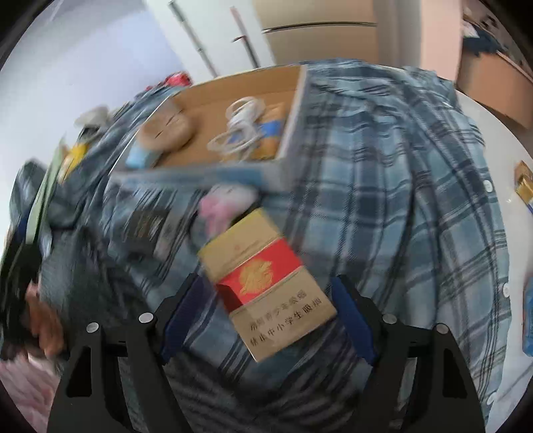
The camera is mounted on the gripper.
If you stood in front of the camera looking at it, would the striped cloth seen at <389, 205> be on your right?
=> no
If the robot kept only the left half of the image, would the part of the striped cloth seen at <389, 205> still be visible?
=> no
